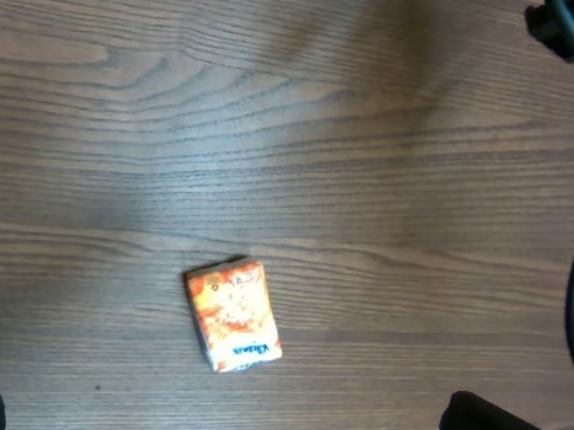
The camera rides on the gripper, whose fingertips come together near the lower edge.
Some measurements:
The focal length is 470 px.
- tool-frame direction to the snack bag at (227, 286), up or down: Down.
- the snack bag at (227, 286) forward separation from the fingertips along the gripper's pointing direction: 8.2 in.
